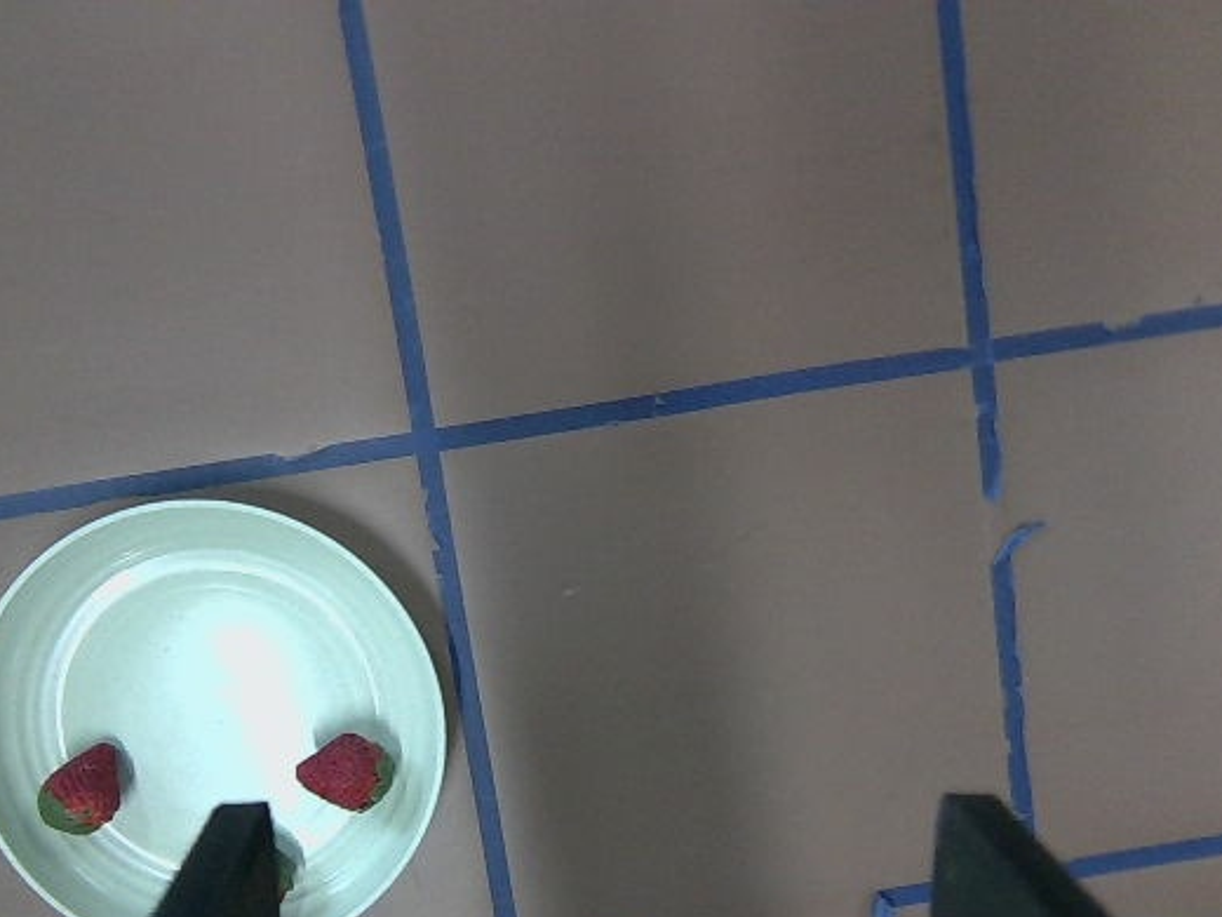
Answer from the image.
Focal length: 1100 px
1. Would you mind estimating how wide the red strawberry seen at column 351, row 770 is?
3.2 cm
